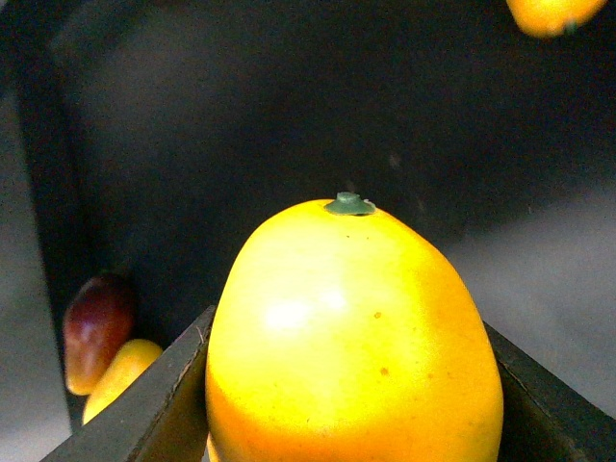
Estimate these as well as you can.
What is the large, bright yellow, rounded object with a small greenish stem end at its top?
It appears to be a yellow fruit resembling a mango.
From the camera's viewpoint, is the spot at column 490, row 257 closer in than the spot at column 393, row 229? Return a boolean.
false
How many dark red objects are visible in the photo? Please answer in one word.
One
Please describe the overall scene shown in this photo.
A bright yellow, rounded fruit dominates the foreground, with dark, ridged gripper parts on either side of it. Other smaller fruit-like objects lie on a dark surface in the background, which is out of focus. A grey edge runs along the left side of the scene.
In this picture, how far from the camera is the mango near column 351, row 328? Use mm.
It's about 66mm away.
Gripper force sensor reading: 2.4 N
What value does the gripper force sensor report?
The gripper force sensor reports 2.4 N.
